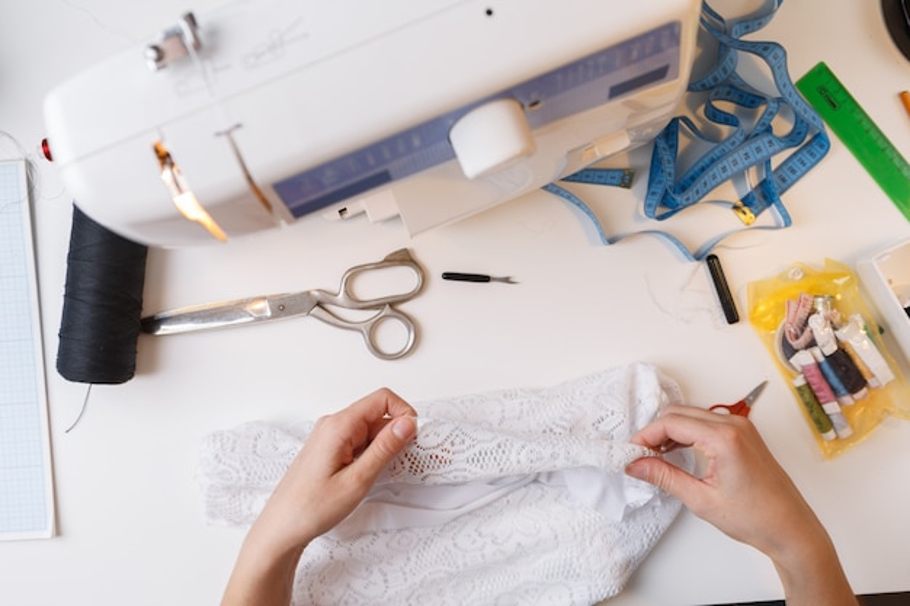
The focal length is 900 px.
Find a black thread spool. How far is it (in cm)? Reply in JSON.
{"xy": [101, 304], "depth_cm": 71.8}
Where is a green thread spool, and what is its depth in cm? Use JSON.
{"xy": [814, 409], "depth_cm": 75.7}
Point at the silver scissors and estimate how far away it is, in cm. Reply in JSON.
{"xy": [307, 307], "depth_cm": 75.5}
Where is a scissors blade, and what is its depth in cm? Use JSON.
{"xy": [228, 313], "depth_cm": 74.9}
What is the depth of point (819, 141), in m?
0.76
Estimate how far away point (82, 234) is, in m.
0.71
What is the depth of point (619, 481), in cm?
71.7
